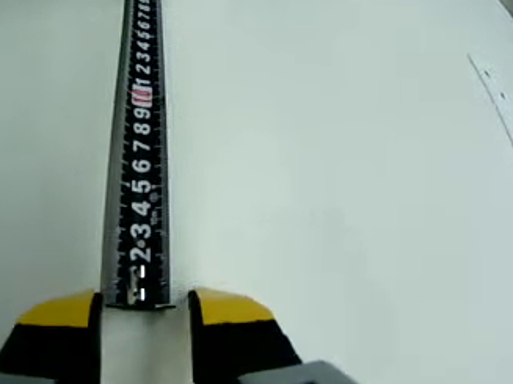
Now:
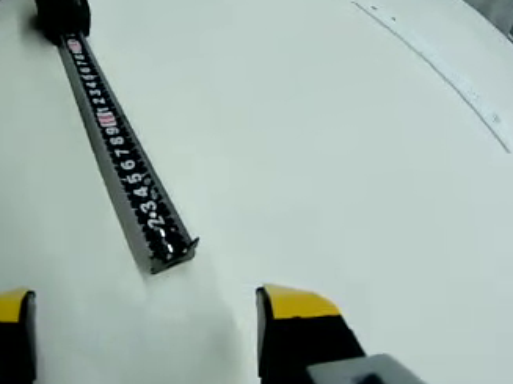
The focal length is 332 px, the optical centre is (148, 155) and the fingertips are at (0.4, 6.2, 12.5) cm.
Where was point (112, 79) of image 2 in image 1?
[171, 45]
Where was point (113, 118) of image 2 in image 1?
[150, 97]
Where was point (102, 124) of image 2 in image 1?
[133, 101]
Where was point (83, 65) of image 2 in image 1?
[145, 18]
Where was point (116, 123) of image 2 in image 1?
[151, 104]
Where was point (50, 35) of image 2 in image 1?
out of view
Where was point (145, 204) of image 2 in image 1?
[138, 201]
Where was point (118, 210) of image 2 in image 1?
[109, 188]
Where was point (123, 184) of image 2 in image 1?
[124, 171]
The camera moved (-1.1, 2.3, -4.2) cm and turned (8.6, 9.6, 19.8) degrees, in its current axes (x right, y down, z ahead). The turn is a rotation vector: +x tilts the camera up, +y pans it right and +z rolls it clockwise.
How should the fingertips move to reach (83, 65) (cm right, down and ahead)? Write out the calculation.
Match in image 1: (145, 18)
Lens distortion: small
Without the rotation = (145, 18) rotated by (-8.6, -9.6, -19.8) degrees = (54, 88)
Shift in x = 54 - 83 = -29 px
Pixels from centre = 54 - 148 = -94 px
Depth = (focal length * move right - pixels from centre * move ahead) / shift = (332 * (-1.1) - (-94) * (-4.2)) / (-29) = (-365.2 - 394.8) / (-29) = -760 / (-29) = 26.2 cm
Right of the camera ~ -5.3 cm
Down from the camera ~ -7.4 cm
From the fingertips = (right, down, depth) - fingertips = (-5.3, -7.4, 26.2) - (0.4, 6.2, 12.5) = (-5.7, -13.6, 13.7) cm
Between the fingers? no
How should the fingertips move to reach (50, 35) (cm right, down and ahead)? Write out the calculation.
Match in image 1: out of view, so can't triangulate
Depth by eye ~ 28.9 cm
Right of the camera ~ -9.2 cm
Down from the camera ~ -11.3 cm
From the fingertips = (right, down, depth) - fingertips = (-9.2, -11.3, 28.9) - (0.4, 6.2, 12.5) = (-9.6, -17.5, 16.4) cm
Between the fingers? no
